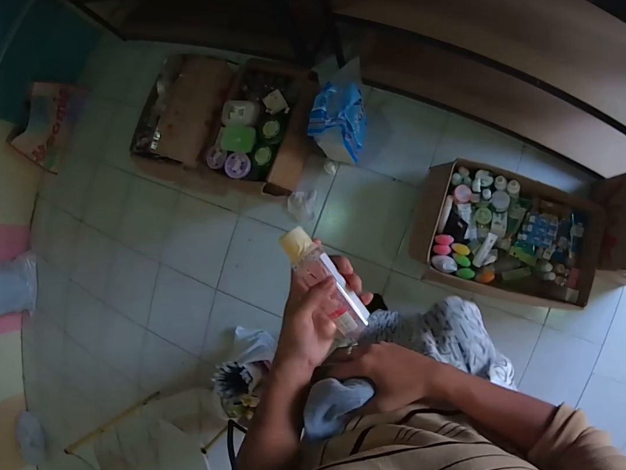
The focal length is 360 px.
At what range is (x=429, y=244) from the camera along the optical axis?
97.8 centimetres

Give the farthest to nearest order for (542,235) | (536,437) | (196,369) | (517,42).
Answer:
(196,369)
(542,235)
(517,42)
(536,437)

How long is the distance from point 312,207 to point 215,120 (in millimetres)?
454

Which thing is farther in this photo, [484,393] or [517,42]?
[517,42]

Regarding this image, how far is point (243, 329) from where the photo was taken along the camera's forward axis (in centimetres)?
124.0

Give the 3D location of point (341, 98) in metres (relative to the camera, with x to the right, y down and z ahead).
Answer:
(0.061, -0.364, 0.910)

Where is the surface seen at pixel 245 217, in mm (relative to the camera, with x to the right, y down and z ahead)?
(-253, -65, 1317)

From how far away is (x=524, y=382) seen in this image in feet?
3.330

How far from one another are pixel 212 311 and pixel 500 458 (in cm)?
126.3

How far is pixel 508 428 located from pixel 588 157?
112.6cm

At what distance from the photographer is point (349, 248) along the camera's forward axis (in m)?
1.215

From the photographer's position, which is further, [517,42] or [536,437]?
[517,42]

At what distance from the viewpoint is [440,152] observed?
1150mm

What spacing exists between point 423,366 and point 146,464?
1081mm

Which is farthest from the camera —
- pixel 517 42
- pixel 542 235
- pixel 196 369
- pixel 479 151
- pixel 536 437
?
pixel 196 369

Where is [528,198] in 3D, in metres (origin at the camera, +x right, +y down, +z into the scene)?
(0.703, -0.136, 1.033)

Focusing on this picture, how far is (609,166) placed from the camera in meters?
0.983

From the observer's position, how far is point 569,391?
97.1cm

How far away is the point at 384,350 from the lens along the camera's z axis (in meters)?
0.364

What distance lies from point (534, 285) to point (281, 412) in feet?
3.235

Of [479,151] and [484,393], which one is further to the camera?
[479,151]

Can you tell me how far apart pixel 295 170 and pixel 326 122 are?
0.914 feet

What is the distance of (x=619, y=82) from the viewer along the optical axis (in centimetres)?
66.5
